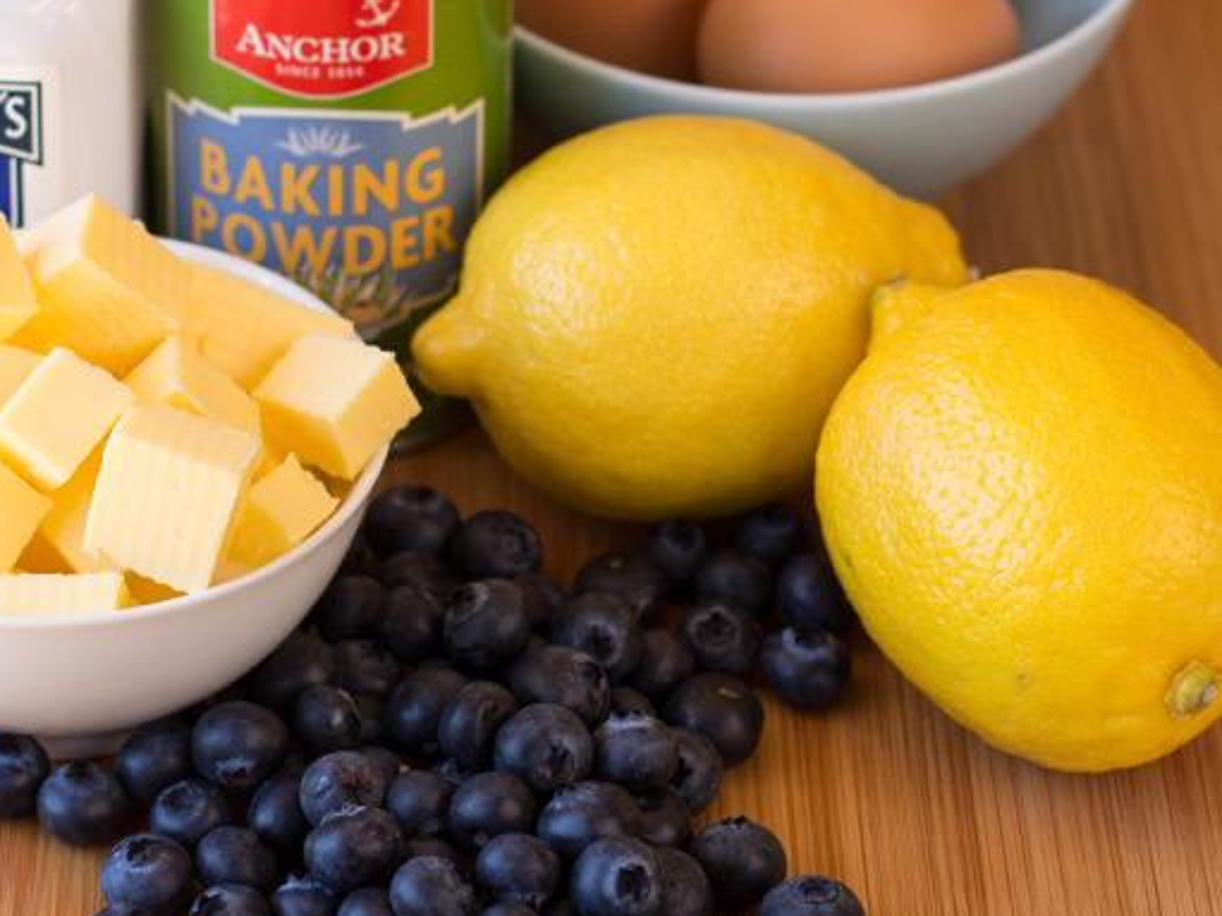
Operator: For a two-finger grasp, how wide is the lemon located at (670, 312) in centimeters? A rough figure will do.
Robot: 7 cm
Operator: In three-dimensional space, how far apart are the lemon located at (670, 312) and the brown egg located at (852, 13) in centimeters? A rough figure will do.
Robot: 8 cm
